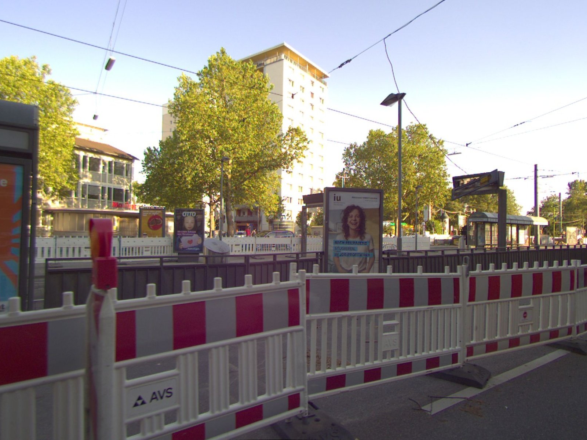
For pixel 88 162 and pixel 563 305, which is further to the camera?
pixel 88 162

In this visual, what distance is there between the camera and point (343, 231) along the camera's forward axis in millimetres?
7866

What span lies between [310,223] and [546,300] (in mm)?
67930

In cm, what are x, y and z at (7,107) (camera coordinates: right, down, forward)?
(-351, -133, 433)

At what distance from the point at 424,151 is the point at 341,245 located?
48.0 meters

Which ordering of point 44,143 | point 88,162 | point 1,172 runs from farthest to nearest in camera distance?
1. point 88,162
2. point 44,143
3. point 1,172

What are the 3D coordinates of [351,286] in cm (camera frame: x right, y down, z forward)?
(125, 139, 792)

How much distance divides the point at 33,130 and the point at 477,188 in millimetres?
12179

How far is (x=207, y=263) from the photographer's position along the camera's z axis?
5.62 meters

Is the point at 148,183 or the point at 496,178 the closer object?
the point at 496,178

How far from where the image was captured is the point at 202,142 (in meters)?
33.3

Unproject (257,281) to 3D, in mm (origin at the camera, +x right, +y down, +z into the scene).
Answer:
(-633, 1034, 6266)

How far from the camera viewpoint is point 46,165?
35.0 m

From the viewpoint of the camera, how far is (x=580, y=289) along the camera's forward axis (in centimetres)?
511

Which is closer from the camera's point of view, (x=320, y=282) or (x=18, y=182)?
(x=18, y=182)

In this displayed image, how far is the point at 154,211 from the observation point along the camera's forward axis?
2044cm

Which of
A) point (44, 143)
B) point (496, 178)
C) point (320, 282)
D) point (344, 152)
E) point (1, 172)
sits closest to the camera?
point (1, 172)

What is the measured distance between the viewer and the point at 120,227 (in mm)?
31993

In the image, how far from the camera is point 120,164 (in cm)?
5532

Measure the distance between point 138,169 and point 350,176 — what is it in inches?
1304

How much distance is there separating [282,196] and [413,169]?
74.0ft

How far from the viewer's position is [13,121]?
417cm

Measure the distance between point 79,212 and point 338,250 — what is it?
2843 cm
